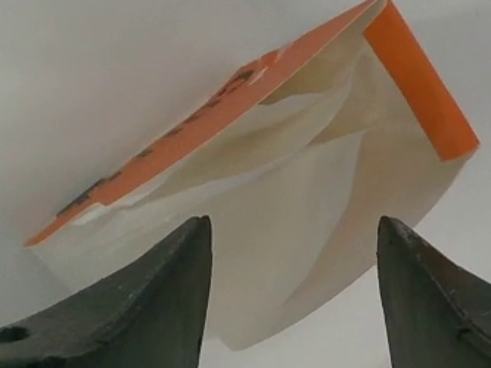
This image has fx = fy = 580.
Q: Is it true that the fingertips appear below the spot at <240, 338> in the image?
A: No
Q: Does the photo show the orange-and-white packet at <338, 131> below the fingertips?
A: No
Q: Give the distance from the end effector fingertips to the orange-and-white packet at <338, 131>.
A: Approximately 0.031 metres
